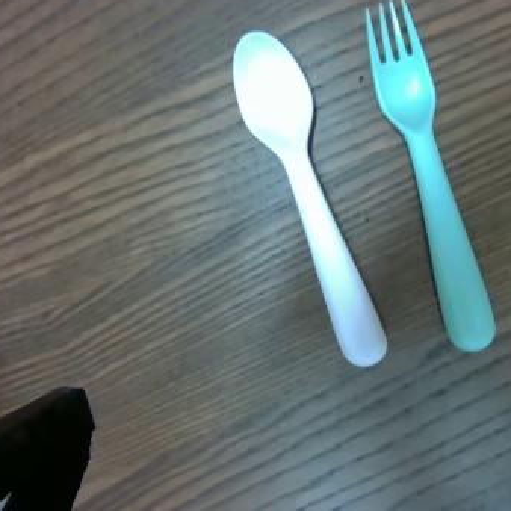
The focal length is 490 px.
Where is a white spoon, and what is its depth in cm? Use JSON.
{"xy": [275, 97], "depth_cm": 21.9}
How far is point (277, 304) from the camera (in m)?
0.237
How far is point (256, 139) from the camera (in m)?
0.231
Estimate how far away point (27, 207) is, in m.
0.242
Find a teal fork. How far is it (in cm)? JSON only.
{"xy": [399, 71], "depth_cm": 21.7}
